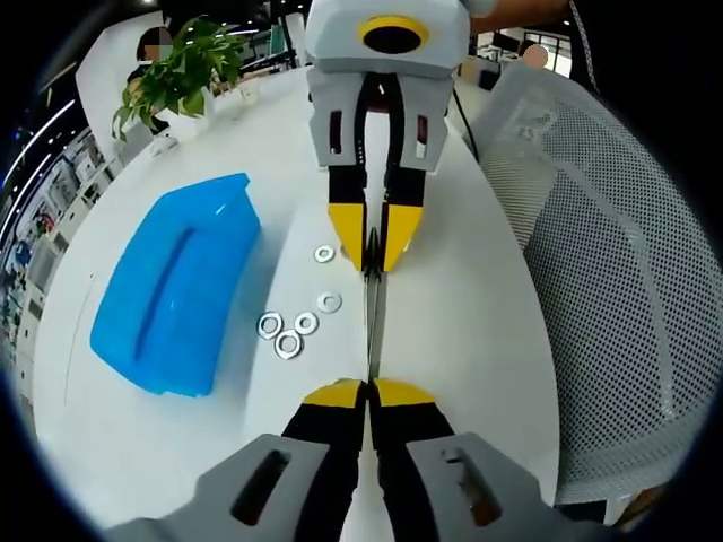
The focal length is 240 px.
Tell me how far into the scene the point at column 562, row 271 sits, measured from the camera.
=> ~6.6 in.
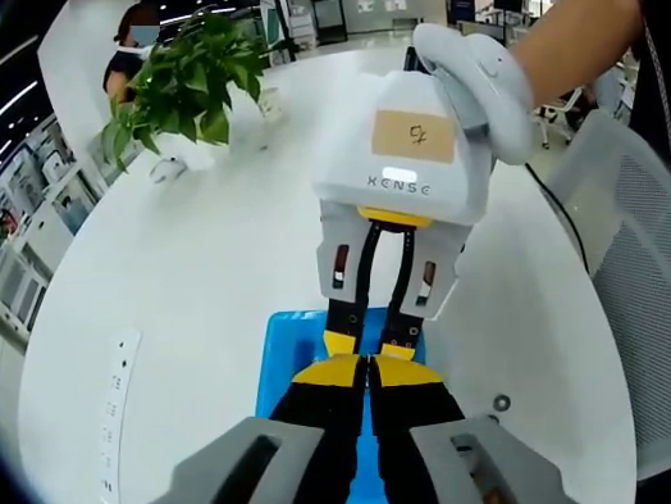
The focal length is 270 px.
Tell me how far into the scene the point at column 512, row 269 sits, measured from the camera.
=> ~9.7 in.
